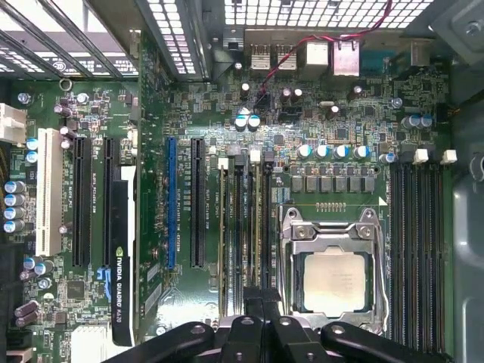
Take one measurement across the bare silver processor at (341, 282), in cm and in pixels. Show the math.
Physical size ≈ 4.4 cm
Edges: (303, 282), (365, 282)
Size in the image = 365 - 303 = 62 px
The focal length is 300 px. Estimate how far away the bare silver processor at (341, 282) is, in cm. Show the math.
Distance = focal length * physical size / size in the image = 300 * 4.4 / 62 = 21.3 cm
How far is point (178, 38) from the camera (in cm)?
15.7
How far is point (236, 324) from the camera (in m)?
0.12
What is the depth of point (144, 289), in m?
0.15
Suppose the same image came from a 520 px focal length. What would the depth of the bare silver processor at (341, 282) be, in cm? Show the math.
Distance = focal length * physical size / size in the image = 520 * 4.4 / 62 = 36.9 cm
